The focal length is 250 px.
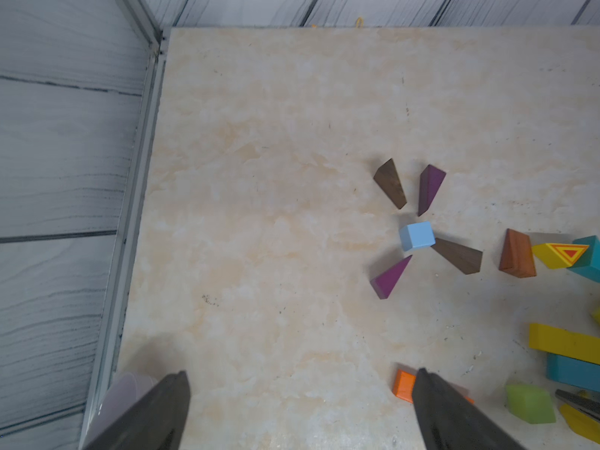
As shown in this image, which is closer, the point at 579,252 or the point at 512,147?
the point at 579,252

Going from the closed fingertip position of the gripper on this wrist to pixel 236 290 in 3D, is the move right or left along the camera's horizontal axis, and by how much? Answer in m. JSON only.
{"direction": "left", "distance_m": 0.086}

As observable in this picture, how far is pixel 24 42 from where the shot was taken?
29.5 centimetres

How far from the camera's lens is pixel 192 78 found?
0.432m

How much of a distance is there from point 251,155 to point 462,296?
13.84 inches

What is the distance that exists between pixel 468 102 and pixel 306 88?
255mm

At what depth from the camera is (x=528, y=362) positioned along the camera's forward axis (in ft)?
1.028

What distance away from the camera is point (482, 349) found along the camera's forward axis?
12.53 inches

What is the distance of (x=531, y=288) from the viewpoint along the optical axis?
338 mm

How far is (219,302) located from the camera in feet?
1.108

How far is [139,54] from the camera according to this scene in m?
0.454

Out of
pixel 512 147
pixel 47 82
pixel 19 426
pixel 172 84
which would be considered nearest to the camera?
pixel 19 426

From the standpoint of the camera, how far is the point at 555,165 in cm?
38.4

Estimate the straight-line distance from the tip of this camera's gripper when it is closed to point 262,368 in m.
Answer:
0.257

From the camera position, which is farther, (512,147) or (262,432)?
(512,147)

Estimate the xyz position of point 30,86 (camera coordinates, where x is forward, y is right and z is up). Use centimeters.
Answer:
(29.8, -31.7, 15.2)

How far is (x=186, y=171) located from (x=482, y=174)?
0.443m

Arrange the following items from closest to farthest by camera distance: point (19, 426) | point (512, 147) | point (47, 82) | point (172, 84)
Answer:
point (19, 426)
point (47, 82)
point (512, 147)
point (172, 84)

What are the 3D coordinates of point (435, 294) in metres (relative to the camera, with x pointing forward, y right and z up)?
(0.337, 0.181, -0.088)

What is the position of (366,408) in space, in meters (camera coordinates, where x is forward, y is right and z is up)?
(0.303, 0.082, -0.212)

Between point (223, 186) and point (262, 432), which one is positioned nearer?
point (262, 432)

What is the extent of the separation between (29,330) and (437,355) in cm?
49.7

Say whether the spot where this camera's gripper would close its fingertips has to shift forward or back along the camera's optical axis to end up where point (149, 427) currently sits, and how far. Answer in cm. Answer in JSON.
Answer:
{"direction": "back", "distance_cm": 2.5}

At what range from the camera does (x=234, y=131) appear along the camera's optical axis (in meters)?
0.406

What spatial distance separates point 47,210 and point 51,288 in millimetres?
92

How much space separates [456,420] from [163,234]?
38.4cm

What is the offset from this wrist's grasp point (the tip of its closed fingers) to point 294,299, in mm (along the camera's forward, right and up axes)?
(246, -6, -40)
